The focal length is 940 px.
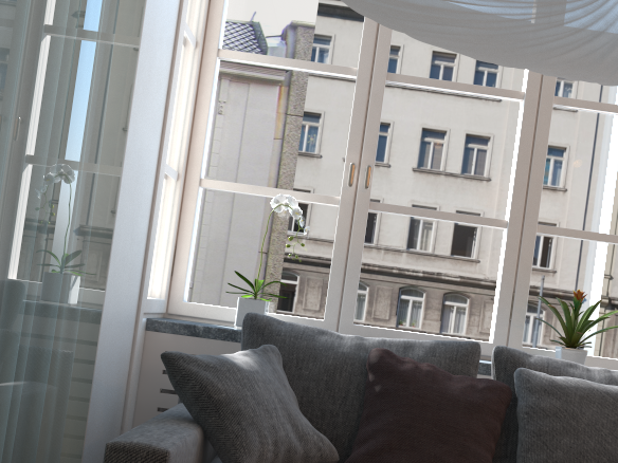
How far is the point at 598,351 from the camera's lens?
51.8 m

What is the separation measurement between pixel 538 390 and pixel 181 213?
5.34 feet

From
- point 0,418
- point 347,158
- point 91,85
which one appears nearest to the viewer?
point 0,418

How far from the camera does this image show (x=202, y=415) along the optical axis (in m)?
2.66

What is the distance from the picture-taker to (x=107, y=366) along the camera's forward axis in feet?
9.78

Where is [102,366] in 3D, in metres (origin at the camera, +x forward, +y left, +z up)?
(2.91, 0.64, -0.42)

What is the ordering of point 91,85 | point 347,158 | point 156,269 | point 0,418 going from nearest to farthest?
point 0,418 → point 91,85 → point 347,158 → point 156,269

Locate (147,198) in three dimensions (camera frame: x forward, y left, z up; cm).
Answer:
(325, 55, 11)

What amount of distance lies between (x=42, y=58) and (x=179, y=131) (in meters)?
15.6

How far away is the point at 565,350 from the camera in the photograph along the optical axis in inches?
138

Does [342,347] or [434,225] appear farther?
[434,225]

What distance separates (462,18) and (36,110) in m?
1.00

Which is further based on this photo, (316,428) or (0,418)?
(316,428)

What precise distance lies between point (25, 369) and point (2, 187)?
0.49 m

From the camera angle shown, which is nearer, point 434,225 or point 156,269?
point 156,269

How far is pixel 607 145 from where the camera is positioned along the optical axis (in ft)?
182

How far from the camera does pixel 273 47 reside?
203ft

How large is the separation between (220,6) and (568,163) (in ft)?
180

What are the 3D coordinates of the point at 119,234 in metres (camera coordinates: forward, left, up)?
(2.93, 0.58, -0.01)

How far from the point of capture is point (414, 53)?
198ft

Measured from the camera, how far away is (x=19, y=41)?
1.97m

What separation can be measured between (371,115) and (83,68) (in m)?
1.64

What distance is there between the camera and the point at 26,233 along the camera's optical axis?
2.13m
